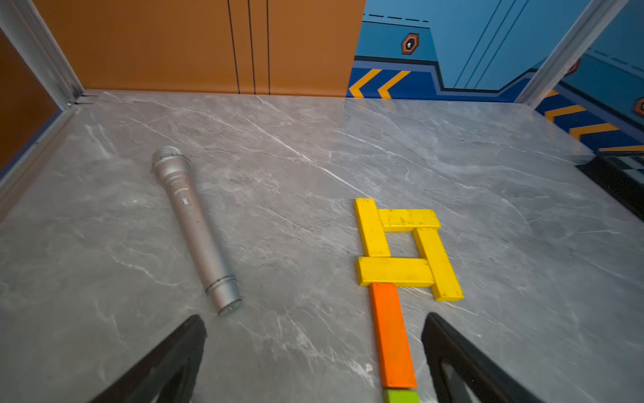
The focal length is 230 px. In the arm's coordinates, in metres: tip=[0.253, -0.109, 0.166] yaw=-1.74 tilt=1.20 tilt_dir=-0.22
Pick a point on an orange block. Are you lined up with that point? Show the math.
Orange block: at (396, 374)
Spot straight below the gripper: (290, 373)
Gap right in the picture ≈ 0.098 m
Gap up in the picture ≈ 0.000 m
Picture right, in the arm's axes = (cos(yaw), sin(yaw)) = (cos(-1.74), sin(-1.74)) = (-0.168, -0.986)
Picture up, in the arm's axes = (-sin(yaw), cos(yaw)) = (0.986, -0.168)
Move = gap right × picture right + gap up × picture up = 0.098 × (-0.168, -0.986) + 0.000 × (0.986, -0.168) = (-0.016, -0.097) m
Goal = tip + move = (0.253, -0.109) + (-0.016, -0.097) = (0.237, -0.206) m
Distance to move = √((-0.016)² + (-0.097)²) = 0.098 m
Lined up (within 0.02 m)? 0.098 ≥ 0.02, so no
